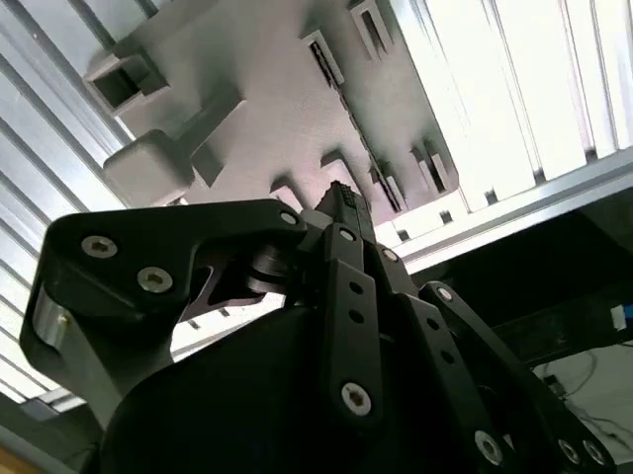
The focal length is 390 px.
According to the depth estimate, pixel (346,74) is 27.3 cm from the camera.
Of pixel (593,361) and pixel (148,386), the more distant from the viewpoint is pixel (593,361).
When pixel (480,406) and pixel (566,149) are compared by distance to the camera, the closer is pixel (480,406).
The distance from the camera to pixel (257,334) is 7.9 cm.
